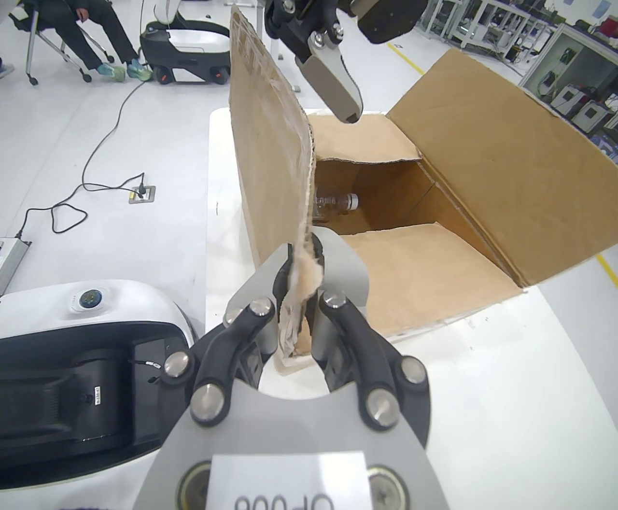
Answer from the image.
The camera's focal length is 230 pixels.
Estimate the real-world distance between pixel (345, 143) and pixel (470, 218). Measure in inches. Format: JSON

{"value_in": 6.8}

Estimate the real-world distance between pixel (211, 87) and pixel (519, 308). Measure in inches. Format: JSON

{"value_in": 90.2}

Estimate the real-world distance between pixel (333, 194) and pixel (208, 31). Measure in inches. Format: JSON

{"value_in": 85.2}

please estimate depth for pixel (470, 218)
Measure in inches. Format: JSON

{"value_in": 9.9}

